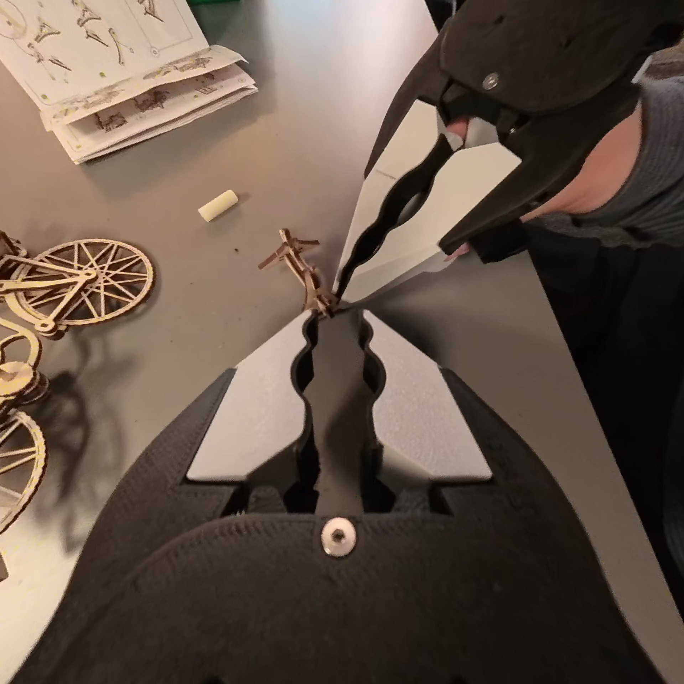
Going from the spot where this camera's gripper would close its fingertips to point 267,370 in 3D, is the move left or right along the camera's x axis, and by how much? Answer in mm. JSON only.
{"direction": "left", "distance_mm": 25}

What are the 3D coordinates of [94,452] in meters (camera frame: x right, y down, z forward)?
(-0.124, 0.055, 0.144)

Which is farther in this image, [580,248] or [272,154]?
[580,248]

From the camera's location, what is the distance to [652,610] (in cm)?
11.7

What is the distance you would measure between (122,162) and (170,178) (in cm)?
4.6

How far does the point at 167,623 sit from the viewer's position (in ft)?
0.134

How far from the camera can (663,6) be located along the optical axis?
8.4 centimetres

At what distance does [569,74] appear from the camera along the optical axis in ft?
0.318

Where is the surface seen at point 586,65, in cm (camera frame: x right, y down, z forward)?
(8.0, -9.1, 9.4)

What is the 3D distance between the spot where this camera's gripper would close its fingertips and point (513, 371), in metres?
0.099

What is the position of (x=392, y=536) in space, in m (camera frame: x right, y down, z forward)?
(0.009, 0.034, 0.050)

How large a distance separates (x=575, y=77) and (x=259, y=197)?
0.592 feet

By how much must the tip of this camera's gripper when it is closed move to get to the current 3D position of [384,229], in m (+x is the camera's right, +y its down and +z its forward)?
(0.022, -0.043, -0.003)

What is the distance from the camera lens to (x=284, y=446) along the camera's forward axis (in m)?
0.070

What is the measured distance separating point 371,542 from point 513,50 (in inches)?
6.47

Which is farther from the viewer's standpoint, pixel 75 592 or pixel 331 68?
pixel 331 68

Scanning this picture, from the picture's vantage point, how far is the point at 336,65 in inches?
10.87

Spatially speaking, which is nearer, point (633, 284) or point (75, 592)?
point (75, 592)

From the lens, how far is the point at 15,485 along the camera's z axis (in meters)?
0.137

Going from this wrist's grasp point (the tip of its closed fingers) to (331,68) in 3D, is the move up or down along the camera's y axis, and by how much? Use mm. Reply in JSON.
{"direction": "up", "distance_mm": 245}

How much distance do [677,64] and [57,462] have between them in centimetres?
219.6

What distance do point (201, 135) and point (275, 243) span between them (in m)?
0.133

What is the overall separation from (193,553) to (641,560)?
0.182 meters

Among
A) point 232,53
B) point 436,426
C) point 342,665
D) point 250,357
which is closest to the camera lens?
point 342,665

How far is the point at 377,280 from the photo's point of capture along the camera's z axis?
0.146m

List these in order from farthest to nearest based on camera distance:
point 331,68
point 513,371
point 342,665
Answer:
point 331,68, point 513,371, point 342,665

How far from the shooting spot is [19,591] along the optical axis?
0.402ft
